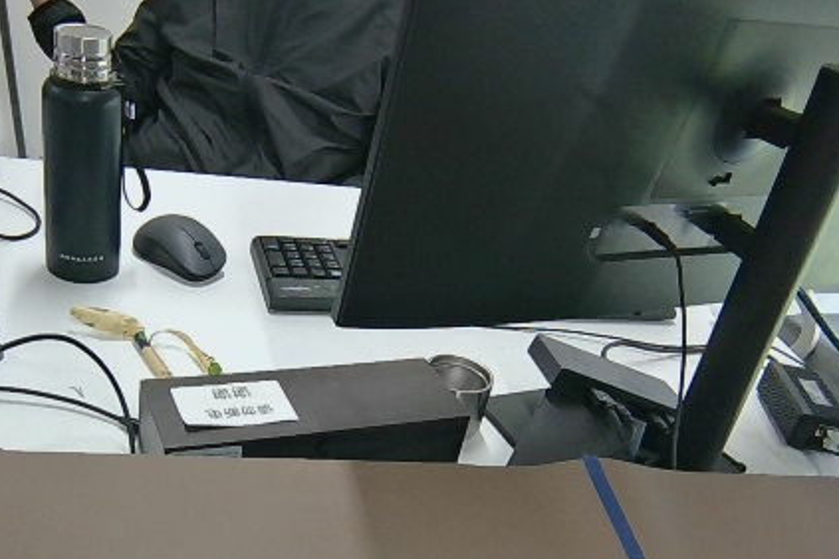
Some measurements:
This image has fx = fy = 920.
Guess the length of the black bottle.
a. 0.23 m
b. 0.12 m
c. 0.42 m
a
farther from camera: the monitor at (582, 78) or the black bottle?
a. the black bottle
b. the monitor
a
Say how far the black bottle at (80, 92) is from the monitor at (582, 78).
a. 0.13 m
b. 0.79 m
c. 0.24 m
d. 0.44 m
d
